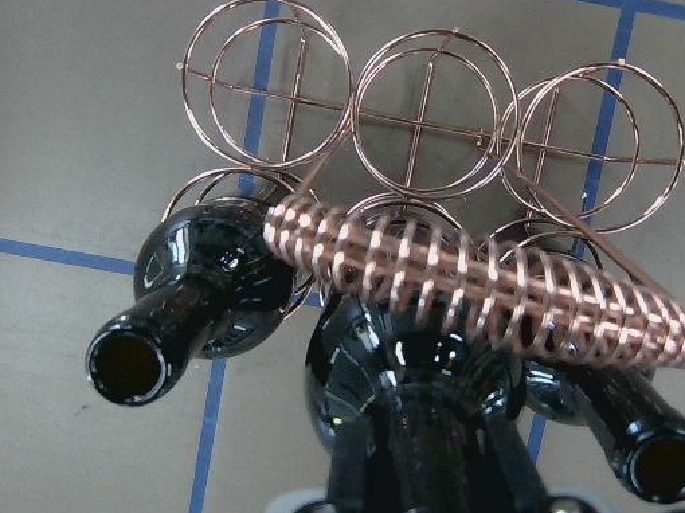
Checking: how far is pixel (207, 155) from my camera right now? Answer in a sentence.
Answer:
The depth is 433 mm.
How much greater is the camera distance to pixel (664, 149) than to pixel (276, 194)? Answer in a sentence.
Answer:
Pixel (664, 149) is 69 mm farther back.
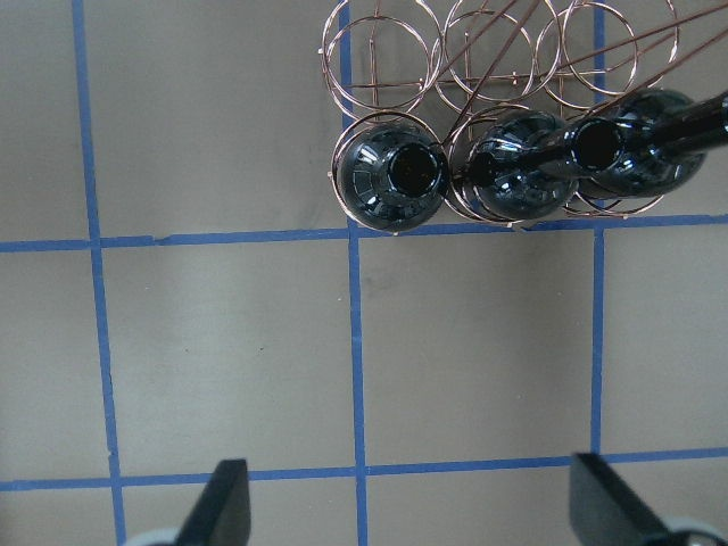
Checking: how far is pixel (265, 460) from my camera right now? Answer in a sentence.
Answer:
The depth is 523 mm.
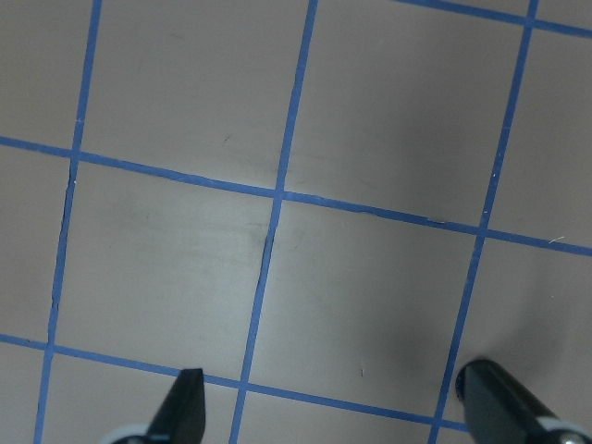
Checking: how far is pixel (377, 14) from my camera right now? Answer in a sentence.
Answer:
The depth is 474 mm.
